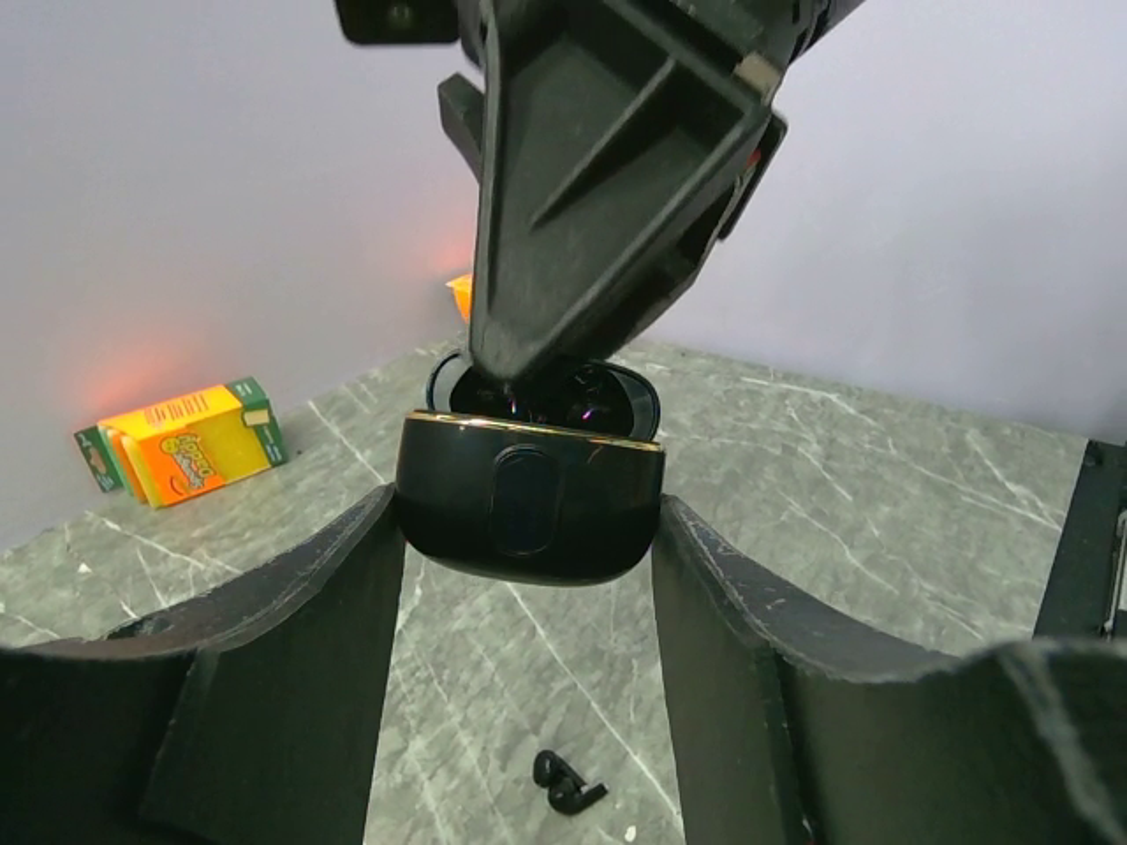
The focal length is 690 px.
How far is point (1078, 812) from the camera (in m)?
0.033
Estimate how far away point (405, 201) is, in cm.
81.5
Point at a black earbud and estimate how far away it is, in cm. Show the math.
Location: (569, 796)
Opposite edges: (534, 768), (590, 805)
Apparent size = √((590 − 534)² + (805 − 768)²) = 67 px
True size ≈ 3.5 cm
Depth = focal length × true size / apparent size = 690 × 3.5 / 67 = 36.0 cm
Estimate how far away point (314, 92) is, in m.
0.692
